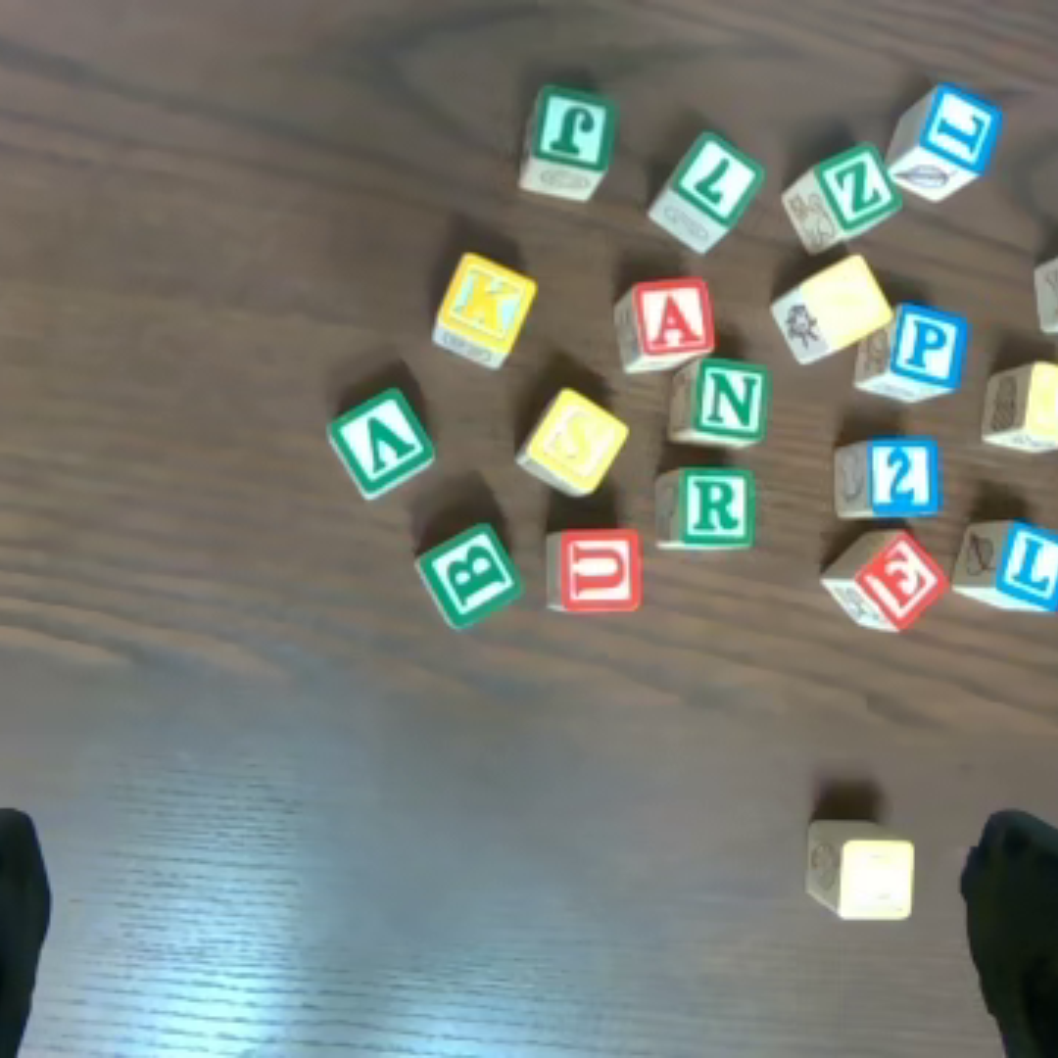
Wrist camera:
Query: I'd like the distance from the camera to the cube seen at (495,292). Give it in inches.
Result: The camera is 14.1 inches from the cube seen at (495,292).
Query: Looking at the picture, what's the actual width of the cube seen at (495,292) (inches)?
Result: About 1.2 inches across.
